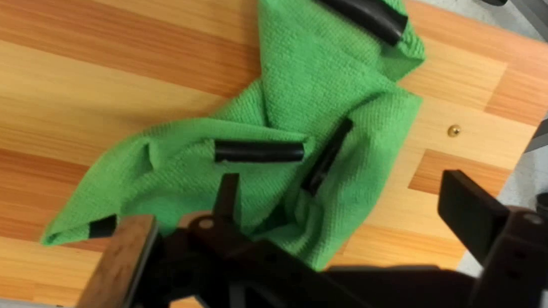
Tell me which of the green towel at (310,74) and pixel (97,254) sits nearer to the lens.
[A] pixel (97,254) [B] the green towel at (310,74)
[B]
Tell me if pixel (269,89) is nearer to the camera than 10 cm.
[A] Yes [B] No
[B]
For this image, determine the depth of pixel (388,272).
[A] 6.0 cm [B] 9.6 cm
[B]
How distant is pixel (52,125) from pixel (389,289)?
[A] 39.7 cm [B] 10.8 cm [C] 20.7 cm [D] 76.3 cm
[C]
Please report the distance between the lens and pixel (138,228).
[A] 6.1 cm [B] 11.1 cm [C] 3.3 cm
[B]
From the camera, how far is pixel (54,221)?
[A] 9.7 cm [B] 19.2 cm [C] 4.9 cm [D] 38.2 cm
[B]
What's the depth to pixel (389,289)?
[A] 4.4 cm [B] 8.9 cm
[B]
What's the range from the camera to pixel (52,125)?
[A] 11.2 cm [B] 41.8 cm [C] 21.6 cm
[C]
